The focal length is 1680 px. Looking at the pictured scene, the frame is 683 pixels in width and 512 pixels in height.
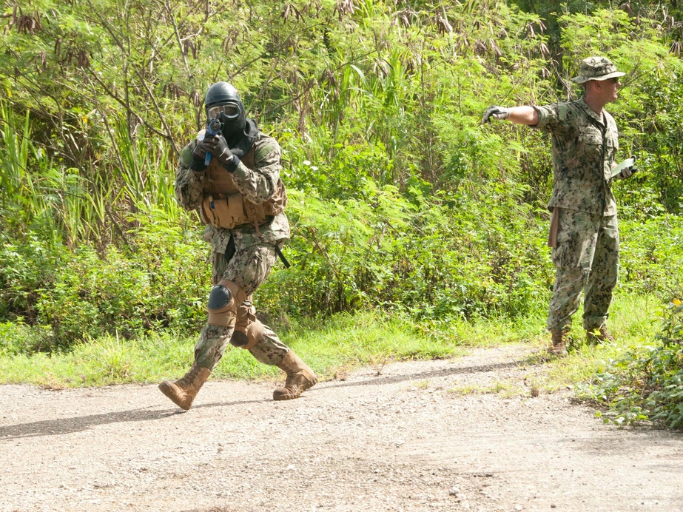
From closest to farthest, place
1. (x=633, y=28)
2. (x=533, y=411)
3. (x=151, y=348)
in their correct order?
(x=533, y=411), (x=151, y=348), (x=633, y=28)

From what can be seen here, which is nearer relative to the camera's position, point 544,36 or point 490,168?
point 490,168

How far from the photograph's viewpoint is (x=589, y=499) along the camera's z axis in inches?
254

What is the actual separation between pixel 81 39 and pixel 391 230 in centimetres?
369

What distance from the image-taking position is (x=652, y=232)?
17414 mm

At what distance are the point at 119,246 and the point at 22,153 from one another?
5.99 ft

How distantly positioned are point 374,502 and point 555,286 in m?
5.26

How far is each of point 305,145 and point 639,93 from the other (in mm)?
6302

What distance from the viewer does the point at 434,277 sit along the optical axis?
15795mm

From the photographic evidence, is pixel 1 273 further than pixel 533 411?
Yes

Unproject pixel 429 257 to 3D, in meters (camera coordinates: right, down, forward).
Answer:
(0.83, 0.02, 15.76)

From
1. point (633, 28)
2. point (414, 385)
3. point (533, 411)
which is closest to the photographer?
point (533, 411)

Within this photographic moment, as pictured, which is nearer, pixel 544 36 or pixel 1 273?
pixel 1 273

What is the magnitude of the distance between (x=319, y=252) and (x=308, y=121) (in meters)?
4.90

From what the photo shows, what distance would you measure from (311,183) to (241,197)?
6.21m

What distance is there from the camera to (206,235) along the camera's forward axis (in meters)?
11.0

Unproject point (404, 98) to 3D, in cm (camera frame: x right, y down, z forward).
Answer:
(77, -193, 2053)

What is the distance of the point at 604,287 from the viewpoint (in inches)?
465

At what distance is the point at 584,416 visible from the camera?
9052 millimetres

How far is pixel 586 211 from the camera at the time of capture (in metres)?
11.5

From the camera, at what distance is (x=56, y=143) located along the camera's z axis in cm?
2124

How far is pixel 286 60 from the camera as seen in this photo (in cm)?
1849

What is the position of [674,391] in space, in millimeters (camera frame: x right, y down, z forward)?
(1724, 699, 8668)
